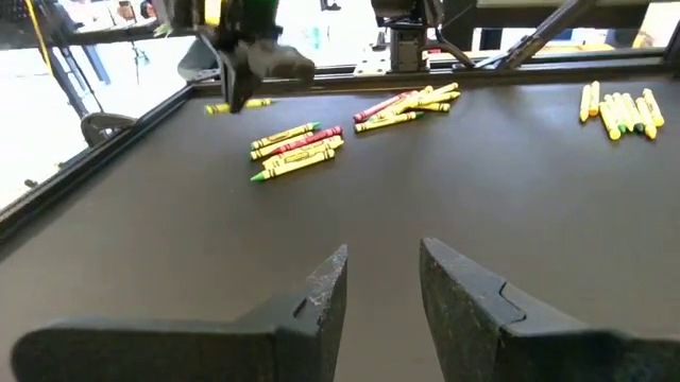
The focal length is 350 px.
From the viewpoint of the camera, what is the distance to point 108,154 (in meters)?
0.421

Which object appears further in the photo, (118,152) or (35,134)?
(35,134)

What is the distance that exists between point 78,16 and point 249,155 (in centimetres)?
218.3

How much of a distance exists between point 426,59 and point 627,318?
424mm

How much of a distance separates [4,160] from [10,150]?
8.3cm

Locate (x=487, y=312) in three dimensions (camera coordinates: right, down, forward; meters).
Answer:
(0.026, 0.021, 0.061)

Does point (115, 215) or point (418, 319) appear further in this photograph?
point (115, 215)

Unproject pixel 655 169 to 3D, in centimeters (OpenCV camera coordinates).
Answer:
(27.5, -2.2, 30.0)

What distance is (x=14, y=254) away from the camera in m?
0.294

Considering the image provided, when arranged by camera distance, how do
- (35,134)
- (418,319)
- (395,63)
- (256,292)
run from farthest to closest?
1. (35,134)
2. (395,63)
3. (256,292)
4. (418,319)

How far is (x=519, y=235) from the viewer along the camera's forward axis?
0.254 m

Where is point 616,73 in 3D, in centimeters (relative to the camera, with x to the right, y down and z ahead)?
(37.0, -16.4, 46.0)

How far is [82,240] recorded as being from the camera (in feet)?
0.985

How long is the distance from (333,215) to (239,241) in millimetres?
80

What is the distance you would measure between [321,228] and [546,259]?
0.542ft

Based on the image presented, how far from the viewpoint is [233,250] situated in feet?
0.893

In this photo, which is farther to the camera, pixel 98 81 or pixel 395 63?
pixel 98 81

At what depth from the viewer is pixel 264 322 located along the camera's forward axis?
2.49 inches

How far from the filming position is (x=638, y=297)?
204 millimetres

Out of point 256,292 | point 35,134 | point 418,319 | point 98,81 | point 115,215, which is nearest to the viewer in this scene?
point 418,319

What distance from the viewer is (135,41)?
67.75 inches

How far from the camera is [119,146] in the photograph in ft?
1.429

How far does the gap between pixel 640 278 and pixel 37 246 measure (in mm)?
463
